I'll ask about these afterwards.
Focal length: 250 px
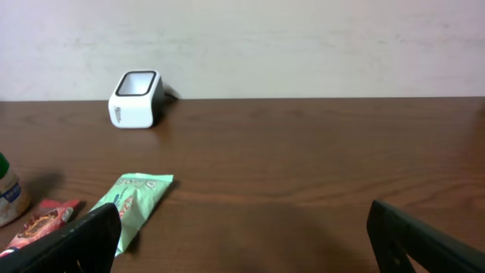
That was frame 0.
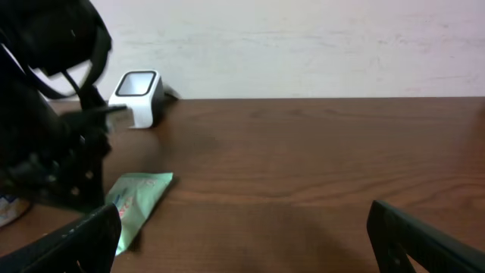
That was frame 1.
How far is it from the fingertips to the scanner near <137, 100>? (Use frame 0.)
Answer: Around 42.7 cm
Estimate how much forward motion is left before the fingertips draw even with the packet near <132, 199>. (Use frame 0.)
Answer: Around 15.6 cm
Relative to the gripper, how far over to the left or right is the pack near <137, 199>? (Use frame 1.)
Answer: Left 12.3 cm
